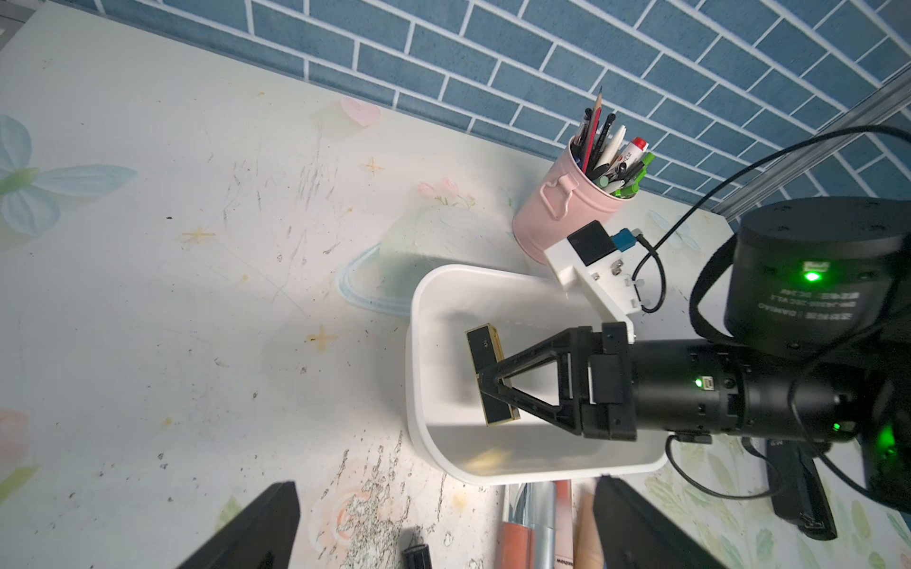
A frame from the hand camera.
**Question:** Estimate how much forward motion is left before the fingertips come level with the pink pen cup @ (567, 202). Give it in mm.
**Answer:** 292

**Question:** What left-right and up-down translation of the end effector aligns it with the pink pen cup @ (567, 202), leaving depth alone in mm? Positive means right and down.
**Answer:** (133, -24)

